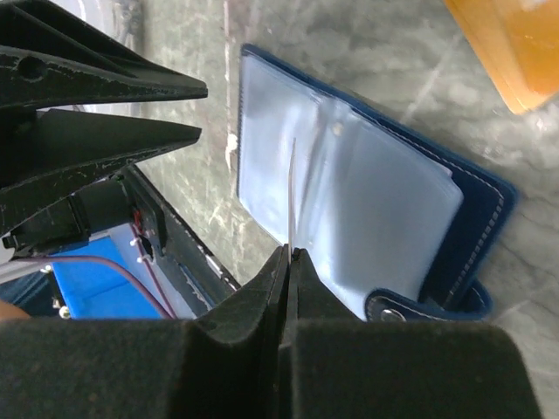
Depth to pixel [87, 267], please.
71.5 centimetres.
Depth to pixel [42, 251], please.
43.0 centimetres.
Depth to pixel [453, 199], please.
12.7 centimetres.
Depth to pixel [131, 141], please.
18.3 centimetres.
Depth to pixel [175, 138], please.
19.5 centimetres.
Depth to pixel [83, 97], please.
14.8 centimetres.
